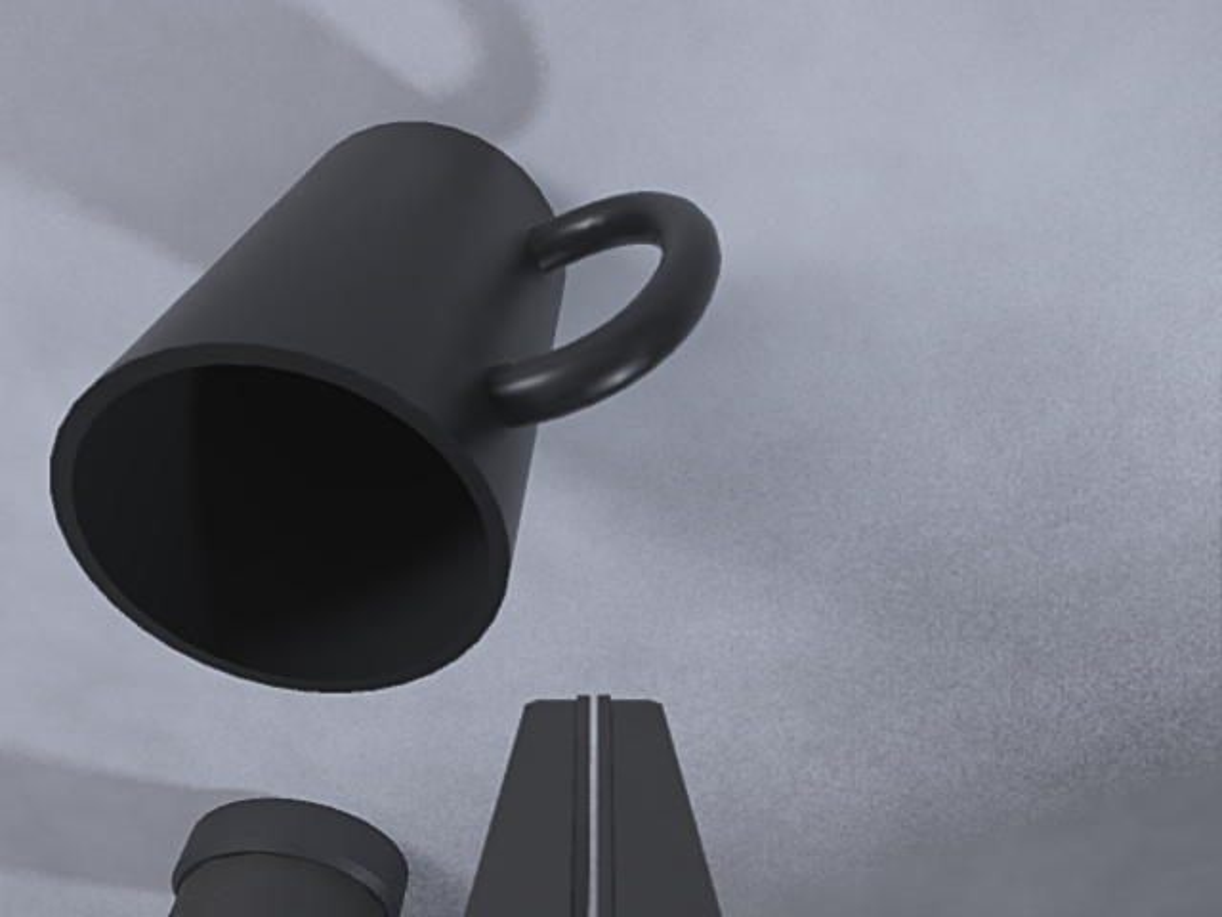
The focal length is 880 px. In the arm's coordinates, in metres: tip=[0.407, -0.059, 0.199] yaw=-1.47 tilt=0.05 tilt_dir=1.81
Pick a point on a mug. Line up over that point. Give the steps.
Mug: at (314, 474)
Where the gripper would land: (620, 304)
Gap right in the picture ~ -0.061 m
Gap up in the picture ~ -0.015 m
Picture right, in the arm's axes = (cos(yaw), sin(yaw)) = (cos(-1.47), sin(-1.47)) = (0.101, -0.995)
Picture up, in the arm's axes = (-sin(yaw), cos(yaw)) = (0.995, 0.101)
Move = gap right * picture right + gap up * picture up = -0.061 * (0.101, -0.995) + (-0.015) * (0.995, 0.101) = (-0.021, 0.059) m
Goal = tip + move = (0.407, -0.059) + (-0.021, 0.059) = (0.386, 0.000) m
Length of the move = sqrt((-0.021)**2 + 0.059**2) = 0.063 m
Lined up already (within 0.02 m)? 0.063 >= 0.02, so no
